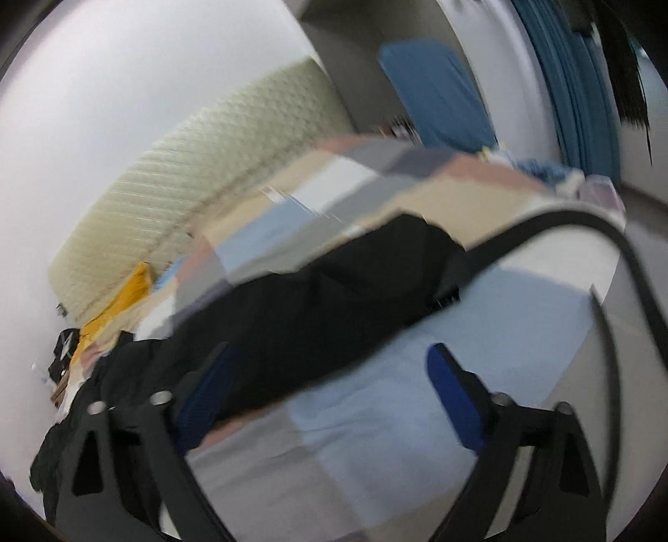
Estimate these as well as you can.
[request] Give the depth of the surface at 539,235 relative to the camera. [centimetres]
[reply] 24.1 cm.
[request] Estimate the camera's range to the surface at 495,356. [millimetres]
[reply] 175 mm.
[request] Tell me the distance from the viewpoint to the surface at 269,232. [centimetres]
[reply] 62.3 cm.
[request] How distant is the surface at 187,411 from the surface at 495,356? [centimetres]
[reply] 21.6 cm.
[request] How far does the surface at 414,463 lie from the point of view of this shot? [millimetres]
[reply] 141 mm.
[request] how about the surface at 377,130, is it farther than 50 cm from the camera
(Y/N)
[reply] Y.
